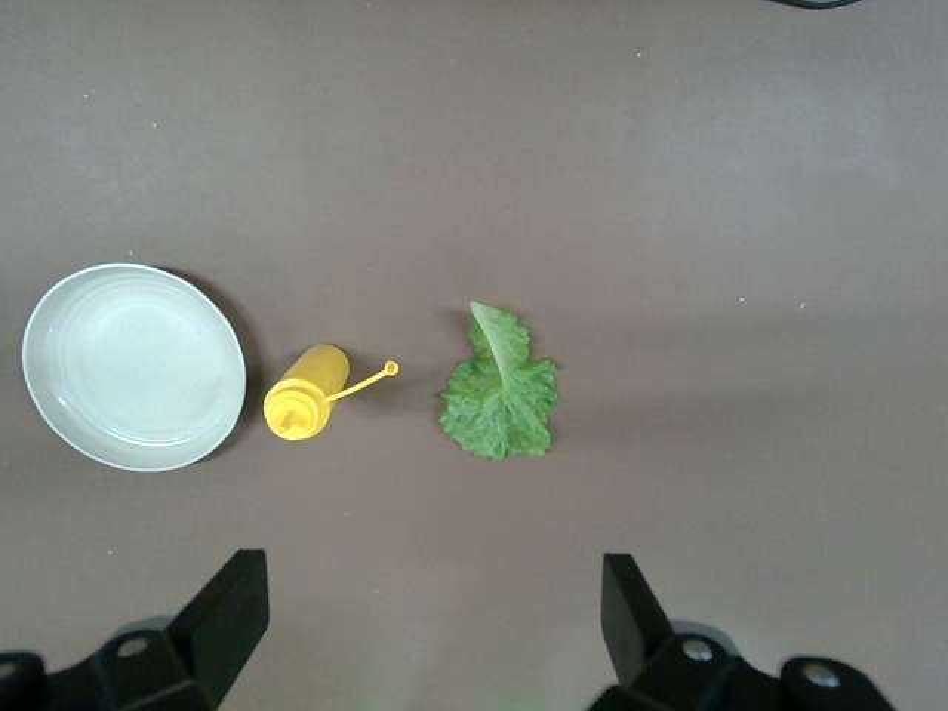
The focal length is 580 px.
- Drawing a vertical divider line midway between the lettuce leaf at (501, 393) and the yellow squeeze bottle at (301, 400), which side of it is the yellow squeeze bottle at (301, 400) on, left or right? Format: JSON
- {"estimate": "left"}
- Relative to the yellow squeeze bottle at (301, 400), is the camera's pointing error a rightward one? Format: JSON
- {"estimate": "yes"}
